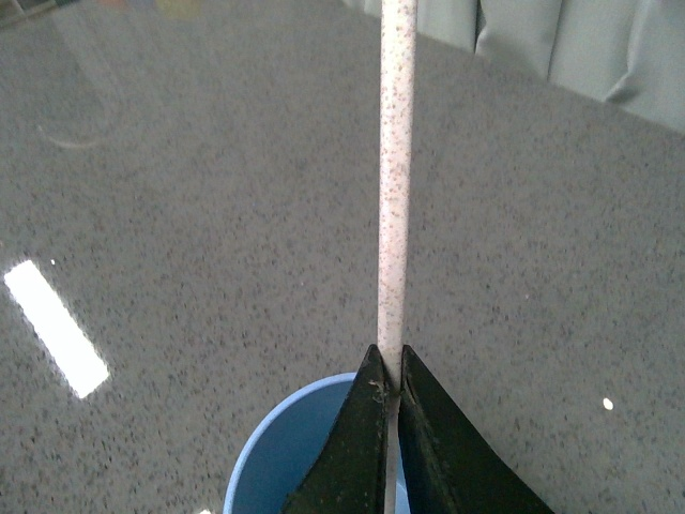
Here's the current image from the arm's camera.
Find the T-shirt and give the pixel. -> I can't spot any T-shirt.
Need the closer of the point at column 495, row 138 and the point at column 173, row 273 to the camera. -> Weighing the point at column 495, row 138 against the point at column 173, row 273 for camera distance, the nearer is the point at column 173, row 273.
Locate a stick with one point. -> column 395, row 160
